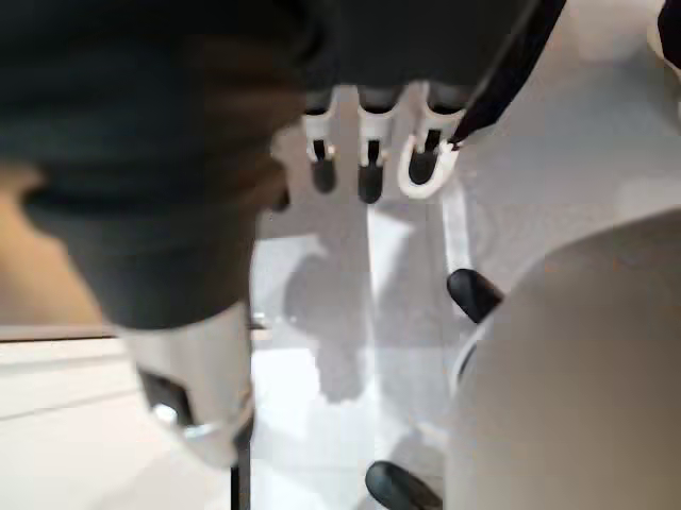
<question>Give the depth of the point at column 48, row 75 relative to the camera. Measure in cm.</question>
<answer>Roughly 4.3 centimeters.</answer>
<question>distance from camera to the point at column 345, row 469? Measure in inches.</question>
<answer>Estimated at 24.4 inches.</answer>
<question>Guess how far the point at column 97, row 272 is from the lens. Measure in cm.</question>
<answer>Its depth is about 6.0 centimeters.</answer>
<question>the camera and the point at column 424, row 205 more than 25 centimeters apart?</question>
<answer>yes</answer>
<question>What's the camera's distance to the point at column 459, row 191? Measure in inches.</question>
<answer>24.0 inches, roughly.</answer>
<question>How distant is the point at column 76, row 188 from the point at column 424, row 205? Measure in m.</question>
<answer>Close to 0.624 meters.</answer>
